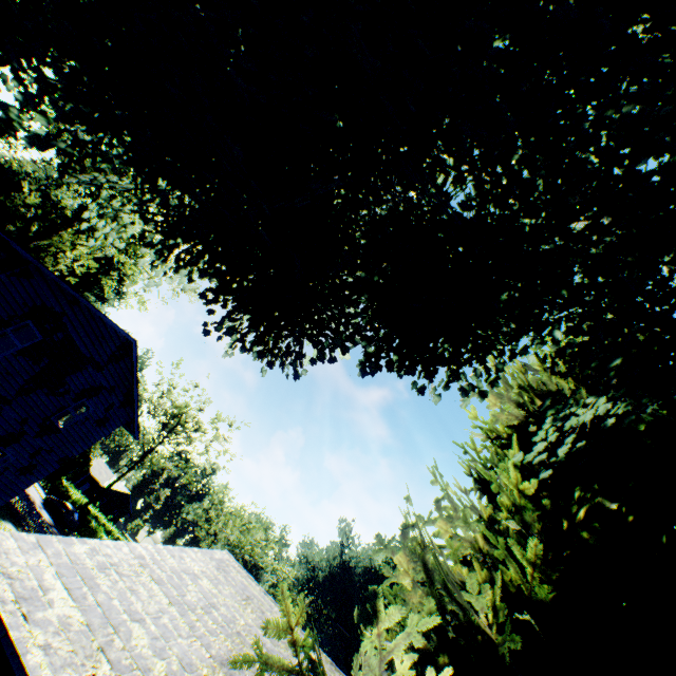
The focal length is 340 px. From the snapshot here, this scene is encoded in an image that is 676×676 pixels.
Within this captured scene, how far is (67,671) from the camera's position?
130 inches

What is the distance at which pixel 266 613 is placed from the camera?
769cm

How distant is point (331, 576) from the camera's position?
62.4 metres

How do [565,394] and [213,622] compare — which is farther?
[565,394]

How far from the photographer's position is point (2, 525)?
22078 millimetres

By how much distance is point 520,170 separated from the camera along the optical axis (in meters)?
5.39

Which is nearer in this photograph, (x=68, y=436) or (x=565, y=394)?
(x=565, y=394)

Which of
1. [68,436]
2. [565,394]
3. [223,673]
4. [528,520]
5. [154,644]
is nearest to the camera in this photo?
[154,644]

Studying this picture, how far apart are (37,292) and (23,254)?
1853 millimetres

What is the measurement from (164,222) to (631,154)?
1276 cm

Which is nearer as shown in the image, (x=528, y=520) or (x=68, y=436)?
(x=528, y=520)

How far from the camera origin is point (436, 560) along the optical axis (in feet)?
20.3

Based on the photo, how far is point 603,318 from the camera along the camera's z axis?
8.97 m

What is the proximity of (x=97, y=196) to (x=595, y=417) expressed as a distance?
3953 centimetres

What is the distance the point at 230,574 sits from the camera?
823cm

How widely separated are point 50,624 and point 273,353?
16.4 ft

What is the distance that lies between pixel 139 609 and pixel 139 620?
222 mm

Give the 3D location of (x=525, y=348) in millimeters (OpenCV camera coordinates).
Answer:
(3733, 200, 6730)

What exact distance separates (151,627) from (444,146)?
1030cm

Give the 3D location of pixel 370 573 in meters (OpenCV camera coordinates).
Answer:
(6.29, 45.89, 66.00)

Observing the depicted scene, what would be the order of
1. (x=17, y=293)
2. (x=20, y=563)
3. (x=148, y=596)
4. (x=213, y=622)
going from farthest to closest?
(x=17, y=293) > (x=213, y=622) > (x=148, y=596) > (x=20, y=563)

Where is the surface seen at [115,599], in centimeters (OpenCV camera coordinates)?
(-307, 360, 466)

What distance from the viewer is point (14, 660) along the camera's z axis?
3.19m
